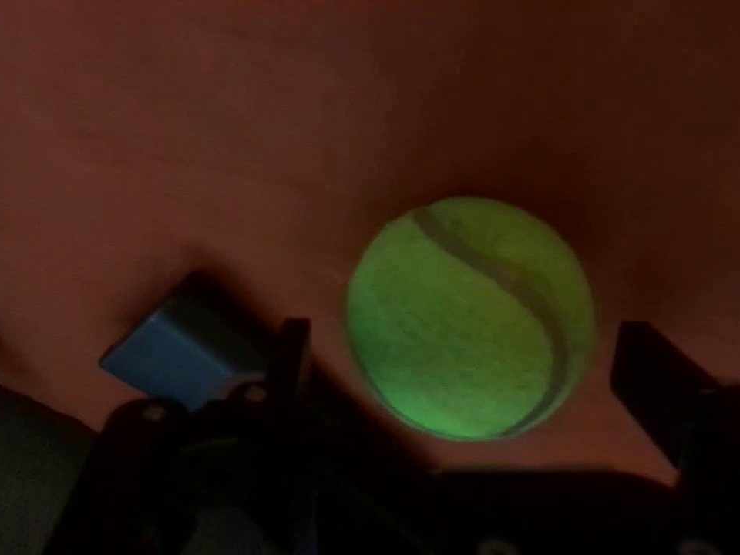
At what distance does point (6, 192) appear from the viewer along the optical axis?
18.3cm

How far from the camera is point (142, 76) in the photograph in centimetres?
14.8

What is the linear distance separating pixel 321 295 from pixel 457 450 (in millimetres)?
74

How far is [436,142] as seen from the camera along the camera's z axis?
0.475 feet

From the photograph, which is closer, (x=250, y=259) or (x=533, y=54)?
(x=533, y=54)

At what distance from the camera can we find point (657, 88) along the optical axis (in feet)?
0.454

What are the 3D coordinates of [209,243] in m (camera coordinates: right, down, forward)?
(-0.049, -0.010, 0.171)

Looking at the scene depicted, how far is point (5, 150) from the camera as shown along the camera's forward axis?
17.4 centimetres

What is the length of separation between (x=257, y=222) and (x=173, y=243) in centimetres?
3.1

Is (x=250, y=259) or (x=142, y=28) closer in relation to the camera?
(x=142, y=28)

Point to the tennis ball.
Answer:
(470, 319)

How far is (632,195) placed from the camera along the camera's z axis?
0.494ft

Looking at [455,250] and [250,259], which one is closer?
[455,250]

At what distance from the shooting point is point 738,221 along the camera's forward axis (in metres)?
0.153

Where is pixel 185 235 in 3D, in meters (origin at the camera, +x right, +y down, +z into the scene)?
(-0.057, -0.013, 0.172)

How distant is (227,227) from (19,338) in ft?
0.433

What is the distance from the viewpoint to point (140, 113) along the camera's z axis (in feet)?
0.504

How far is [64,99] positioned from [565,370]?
0.151 meters
